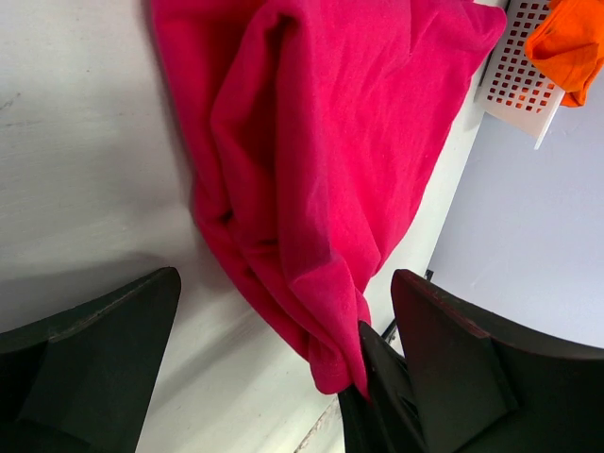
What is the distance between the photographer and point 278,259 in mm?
138

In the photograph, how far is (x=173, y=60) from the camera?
4.25 inches

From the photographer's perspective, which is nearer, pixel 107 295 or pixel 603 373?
pixel 603 373

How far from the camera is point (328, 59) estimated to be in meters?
0.136

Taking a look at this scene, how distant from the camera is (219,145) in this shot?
4.70 inches

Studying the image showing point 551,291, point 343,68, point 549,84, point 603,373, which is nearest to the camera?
point 603,373

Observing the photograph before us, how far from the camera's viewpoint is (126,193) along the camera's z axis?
118 mm

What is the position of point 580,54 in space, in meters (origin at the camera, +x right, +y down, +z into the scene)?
(0.316, -0.199, 0.406)

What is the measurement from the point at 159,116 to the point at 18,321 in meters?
0.073

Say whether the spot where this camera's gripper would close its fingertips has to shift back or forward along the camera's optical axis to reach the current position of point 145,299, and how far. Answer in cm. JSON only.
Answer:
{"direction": "back", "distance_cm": 2.8}

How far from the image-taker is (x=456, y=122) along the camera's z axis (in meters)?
0.505

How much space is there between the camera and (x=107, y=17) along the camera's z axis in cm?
9.3

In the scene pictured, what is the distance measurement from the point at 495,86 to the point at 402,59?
41.1 centimetres

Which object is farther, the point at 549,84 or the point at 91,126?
the point at 549,84

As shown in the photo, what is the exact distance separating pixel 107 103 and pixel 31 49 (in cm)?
2.1

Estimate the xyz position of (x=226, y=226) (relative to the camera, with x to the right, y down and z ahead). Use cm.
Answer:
(-2.8, -0.3, 14.3)

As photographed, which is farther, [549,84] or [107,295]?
[549,84]

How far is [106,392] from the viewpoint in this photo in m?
0.095

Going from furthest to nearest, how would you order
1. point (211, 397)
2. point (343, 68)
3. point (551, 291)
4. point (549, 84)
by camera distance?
point (551, 291) → point (549, 84) → point (211, 397) → point (343, 68)

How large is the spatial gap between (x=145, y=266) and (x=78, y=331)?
0.054 metres

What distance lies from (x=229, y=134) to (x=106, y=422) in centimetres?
8.8

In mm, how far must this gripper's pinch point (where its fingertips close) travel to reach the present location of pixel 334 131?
70

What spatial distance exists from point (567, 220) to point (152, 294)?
2.701 feet

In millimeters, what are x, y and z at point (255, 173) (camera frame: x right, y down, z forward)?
(-14, -20, 123)

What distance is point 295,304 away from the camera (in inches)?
5.86

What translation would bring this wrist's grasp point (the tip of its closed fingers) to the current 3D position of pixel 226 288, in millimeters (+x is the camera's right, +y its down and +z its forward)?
(-31, 11, 38)

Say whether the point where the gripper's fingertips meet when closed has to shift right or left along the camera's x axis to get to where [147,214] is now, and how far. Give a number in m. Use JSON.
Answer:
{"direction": "left", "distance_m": 0.047}
